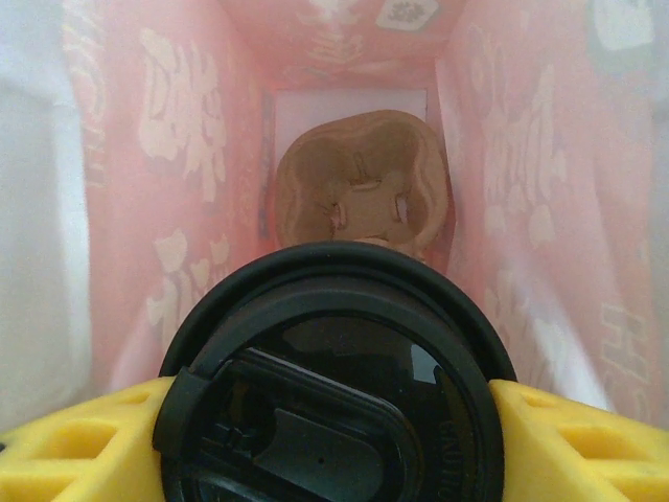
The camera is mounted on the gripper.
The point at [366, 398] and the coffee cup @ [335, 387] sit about 0.6 cm from each other.
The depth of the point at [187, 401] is 7.5 cm.
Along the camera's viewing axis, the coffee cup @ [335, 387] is 7.8 cm out.
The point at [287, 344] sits 8.2 cm from the camera.
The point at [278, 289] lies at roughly 8.3 cm from the camera.
